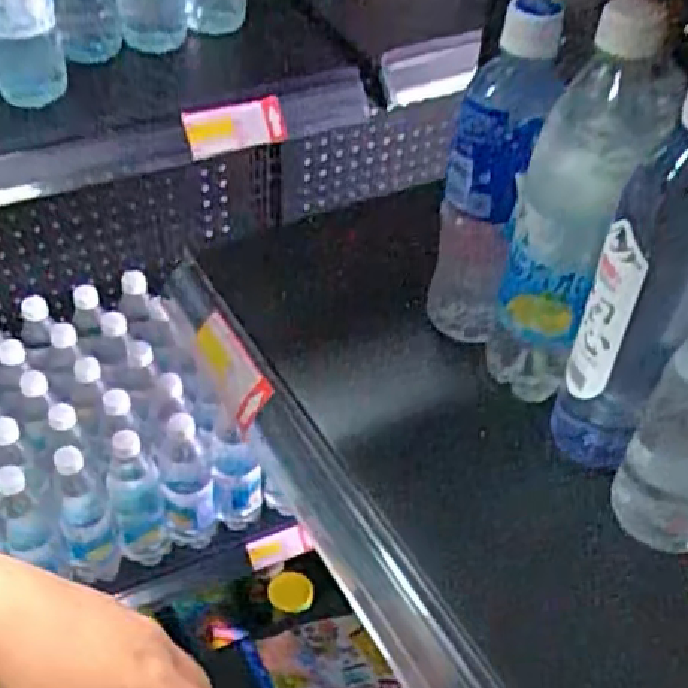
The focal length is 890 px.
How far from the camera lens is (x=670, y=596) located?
1.783 feet

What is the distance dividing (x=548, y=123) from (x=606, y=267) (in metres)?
0.08

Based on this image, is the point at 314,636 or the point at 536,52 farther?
the point at 314,636

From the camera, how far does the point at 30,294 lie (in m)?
1.23

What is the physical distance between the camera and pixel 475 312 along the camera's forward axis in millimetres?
602

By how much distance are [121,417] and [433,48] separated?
0.56m

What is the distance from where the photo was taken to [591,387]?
0.51m

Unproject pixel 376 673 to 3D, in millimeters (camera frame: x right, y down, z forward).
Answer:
(39, 391, 1010)

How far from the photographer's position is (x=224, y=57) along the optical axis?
1.02 metres

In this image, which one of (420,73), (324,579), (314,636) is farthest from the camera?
(324,579)

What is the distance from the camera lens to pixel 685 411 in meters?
0.47

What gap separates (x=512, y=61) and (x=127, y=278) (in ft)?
2.82

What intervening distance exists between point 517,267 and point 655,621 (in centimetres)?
24.0

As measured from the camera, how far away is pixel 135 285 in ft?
4.18

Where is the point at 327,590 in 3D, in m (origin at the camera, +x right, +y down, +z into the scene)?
(-0.027, 0.403, 1.412)

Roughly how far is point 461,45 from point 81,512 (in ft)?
2.30

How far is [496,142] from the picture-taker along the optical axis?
1.748 feet

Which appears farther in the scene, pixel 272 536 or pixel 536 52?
pixel 272 536

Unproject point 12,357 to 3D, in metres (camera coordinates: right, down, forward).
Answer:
(-0.443, 0.020, 1.183)

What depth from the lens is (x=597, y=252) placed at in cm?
49.2

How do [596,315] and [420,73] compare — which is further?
[420,73]

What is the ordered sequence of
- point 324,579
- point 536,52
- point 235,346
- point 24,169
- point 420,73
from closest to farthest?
1. point 536,52
2. point 235,346
3. point 24,169
4. point 420,73
5. point 324,579

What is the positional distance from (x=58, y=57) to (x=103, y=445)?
46.3 cm
